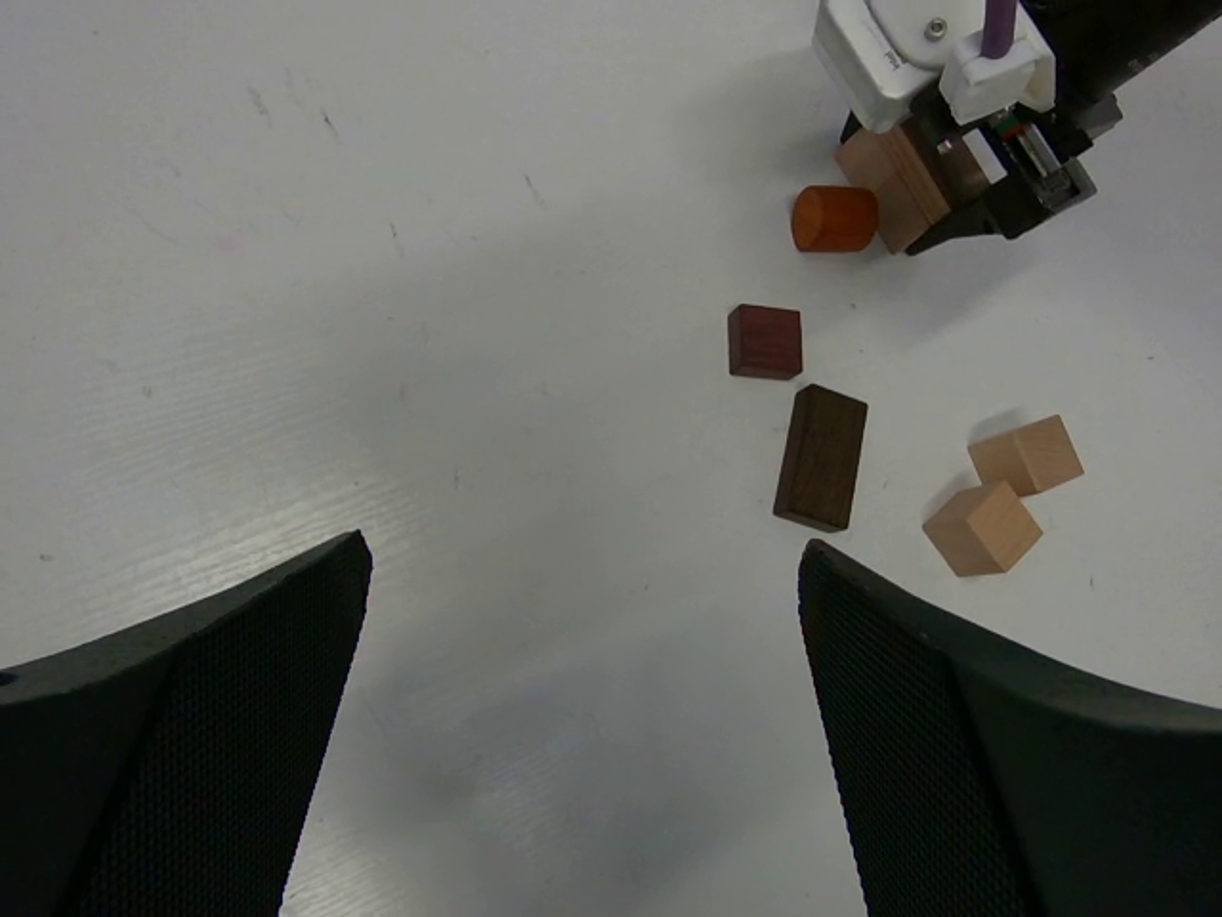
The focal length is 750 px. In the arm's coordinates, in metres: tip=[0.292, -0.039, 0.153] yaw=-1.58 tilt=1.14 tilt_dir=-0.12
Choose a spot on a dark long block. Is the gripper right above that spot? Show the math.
Dark long block: pixel (821, 455)
Spot straight below the gripper: (503, 598)
Gap right in the image ~ 0.132 m
Gap up in the image ~ 0.063 m
Image right, in the arm's axes = (cos(yaw), sin(yaw)) = (cos(-1.58), sin(-1.58)) = (-0.009, -1.000)
Image up, in the arm's axes = (-sin(yaw), cos(yaw)) = (1.000, -0.009)
Move = gap right * image right + gap up * image up = 0.132 * (-0.009, -1.000) + 0.063 * (1.000, -0.009) = (0.062, -0.133) m
New position = tip + move = (0.292, -0.039) + (0.062, -0.133) = (0.354, -0.172) m
Length of the move = sqrt(0.062**2 + (-0.133)**2) = 0.147 m
Lined up (within 0.02 m)? 0.147 >= 0.02, so no
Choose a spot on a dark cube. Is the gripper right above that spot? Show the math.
Dark cube: pixel (764, 341)
Spot straight below the gripper: (503, 598)
Gap right in the image ~ 0.107 m
Gap up in the image ~ 0.113 m
Image right, in the arm's axes = (cos(yaw), sin(yaw)) = (cos(-1.58), sin(-1.58)) = (-0.009, -1.000)
Image up, in the arm's axes = (-sin(yaw), cos(yaw)) = (1.000, -0.009)
Move = gap right * image right + gap up * image up = 0.107 * (-0.009, -1.000) + 0.113 * (1.000, -0.009) = (0.112, -0.108) m
New position = tip + move = (0.292, -0.039) + (0.112, -0.108) = (0.404, -0.147) m
Length of the move = sqrt(0.112**2 + (-0.108)**2) = 0.156 m
Lined up (within 0.02 m)? 0.156 >= 0.02, so no
